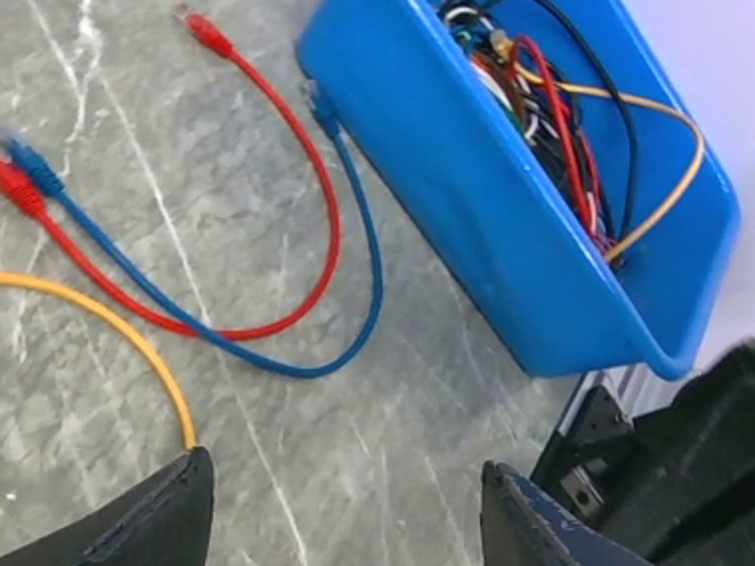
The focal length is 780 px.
Along the approach vector, what's the offset from the TCP to the red plug @ (8, 178)?
a: 7 inches
b: 10 inches
c: 5 inches
d: 3 inches
b
Left or right of the claw is the red plug @ (8, 178)?
a: left
b: right
a
